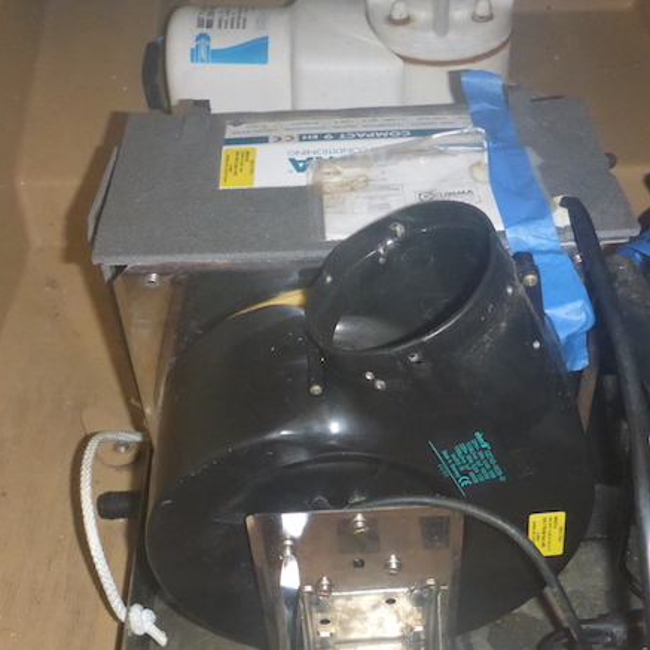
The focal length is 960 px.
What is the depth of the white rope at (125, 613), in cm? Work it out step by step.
Endpoints: (107, 431), (131, 634)
Real span ~ 14.0 cm
Apparent span = sqrt((131 - 107)**2 + (634 - 431)**2) = 204 px
Depth = focal length * real span / apparent span = 960 * 14.0 / 204 = 65.9 cm
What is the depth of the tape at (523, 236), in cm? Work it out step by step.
Endpoints: (467, 70), (587, 365)
Real span ~ 22.1 cm
Apparent span = sqrt((587 - 467)**2 + (365 - 70)**2) = 318 px
Depth = focal length * real span / apparent span = 960 * 22.1 / 318 = 66.7 cm
